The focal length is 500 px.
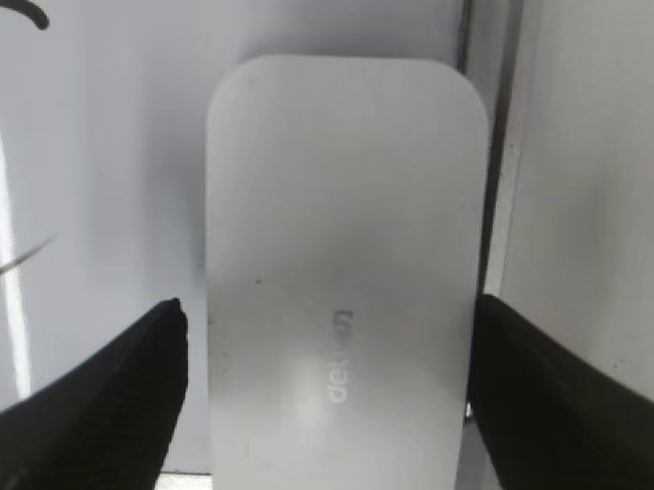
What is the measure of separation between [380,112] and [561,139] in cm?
6.9

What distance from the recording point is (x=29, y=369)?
155 mm

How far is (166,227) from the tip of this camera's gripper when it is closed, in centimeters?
5.6

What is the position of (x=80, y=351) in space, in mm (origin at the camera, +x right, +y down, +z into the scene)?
(-75, 38, 153)

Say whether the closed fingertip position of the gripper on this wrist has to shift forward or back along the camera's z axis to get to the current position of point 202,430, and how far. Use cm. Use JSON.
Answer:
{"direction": "forward", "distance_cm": 3.8}

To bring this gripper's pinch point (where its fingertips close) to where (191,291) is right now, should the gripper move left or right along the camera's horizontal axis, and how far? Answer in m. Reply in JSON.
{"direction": "left", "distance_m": 0.039}

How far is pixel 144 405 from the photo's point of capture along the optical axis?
94mm

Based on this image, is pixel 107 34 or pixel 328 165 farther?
pixel 107 34

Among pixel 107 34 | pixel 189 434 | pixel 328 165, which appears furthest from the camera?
pixel 189 434

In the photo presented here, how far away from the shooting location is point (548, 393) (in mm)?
82

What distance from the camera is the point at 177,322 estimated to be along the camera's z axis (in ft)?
0.36

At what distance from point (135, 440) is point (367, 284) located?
54 millimetres

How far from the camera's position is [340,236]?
11.0cm

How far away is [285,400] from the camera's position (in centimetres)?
11.7

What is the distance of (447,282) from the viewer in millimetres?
112

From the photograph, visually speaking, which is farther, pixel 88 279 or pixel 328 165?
pixel 88 279

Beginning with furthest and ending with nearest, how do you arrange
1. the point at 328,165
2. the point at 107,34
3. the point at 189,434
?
the point at 189,434, the point at 107,34, the point at 328,165

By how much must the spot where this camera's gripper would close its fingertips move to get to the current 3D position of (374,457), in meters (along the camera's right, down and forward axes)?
(0.012, 0.030, 0.000)

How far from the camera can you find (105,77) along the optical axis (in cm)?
13.4

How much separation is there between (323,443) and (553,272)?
8.9cm

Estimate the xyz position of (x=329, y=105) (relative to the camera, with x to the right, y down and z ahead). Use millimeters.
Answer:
(0, -26, 108)

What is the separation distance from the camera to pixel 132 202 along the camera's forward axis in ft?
0.46

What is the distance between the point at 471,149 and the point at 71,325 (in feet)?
0.41

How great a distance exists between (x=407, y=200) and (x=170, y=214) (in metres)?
0.07

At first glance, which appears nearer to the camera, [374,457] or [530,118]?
[374,457]

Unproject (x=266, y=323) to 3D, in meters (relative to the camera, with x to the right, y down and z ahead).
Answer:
(-0.014, 0.022, 0.113)

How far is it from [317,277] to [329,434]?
0.128 feet
